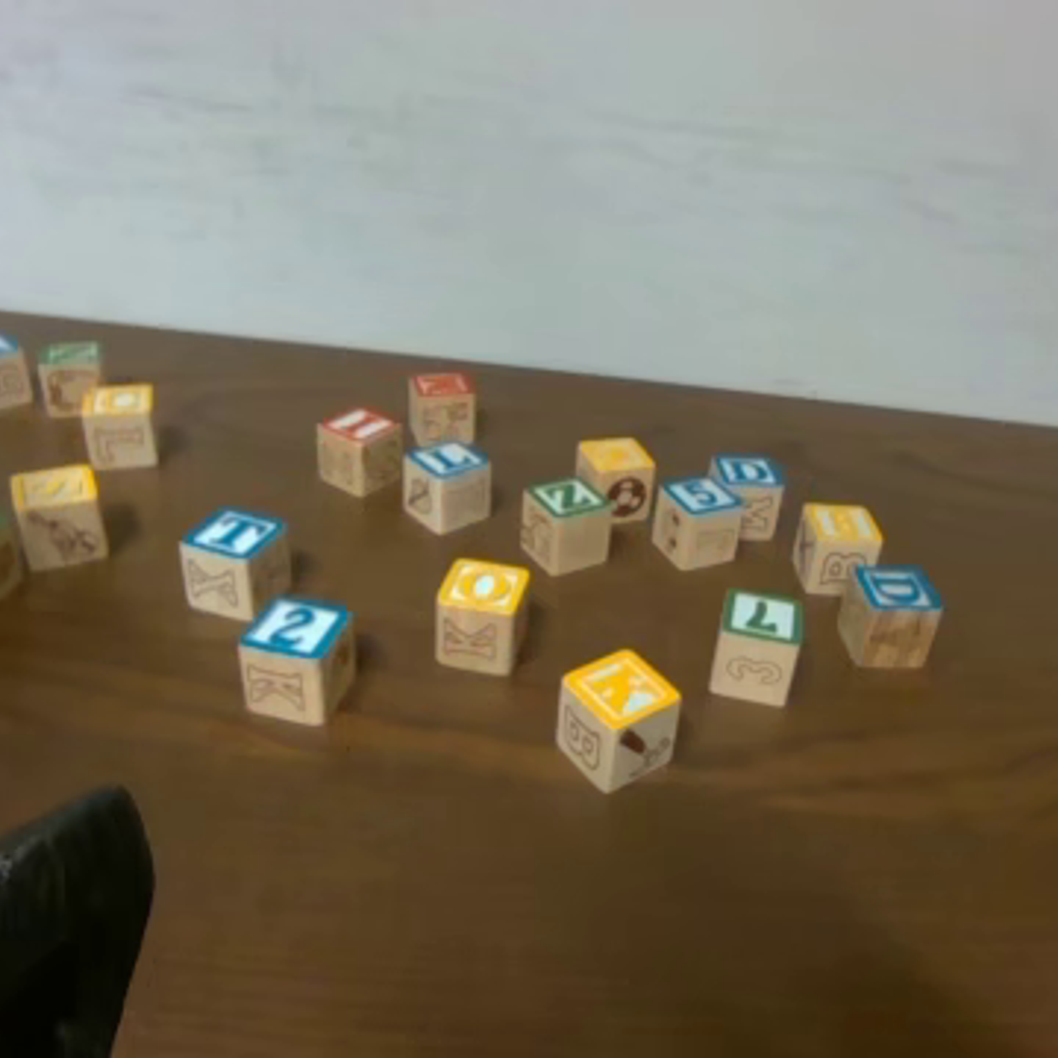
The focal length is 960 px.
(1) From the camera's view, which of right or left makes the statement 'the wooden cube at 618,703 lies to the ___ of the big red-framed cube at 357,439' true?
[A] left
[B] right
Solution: [B]
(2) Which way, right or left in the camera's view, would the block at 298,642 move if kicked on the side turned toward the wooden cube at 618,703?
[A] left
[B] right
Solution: [A]
